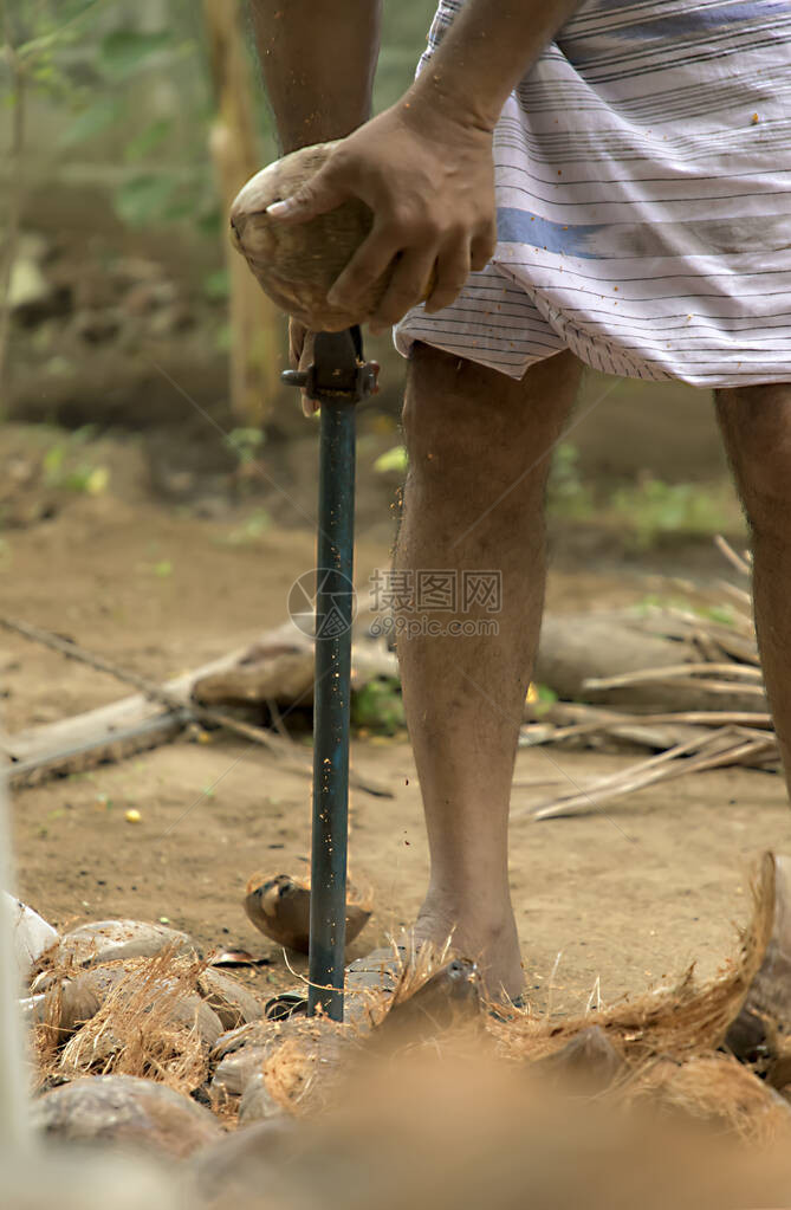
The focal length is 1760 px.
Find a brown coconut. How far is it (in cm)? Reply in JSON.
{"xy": [302, 244], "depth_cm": 134.9}
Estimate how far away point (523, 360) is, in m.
1.635
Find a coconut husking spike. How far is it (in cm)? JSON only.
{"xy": [331, 646], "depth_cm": 150.8}
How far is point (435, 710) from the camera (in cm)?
167.7
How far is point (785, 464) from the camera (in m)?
1.492
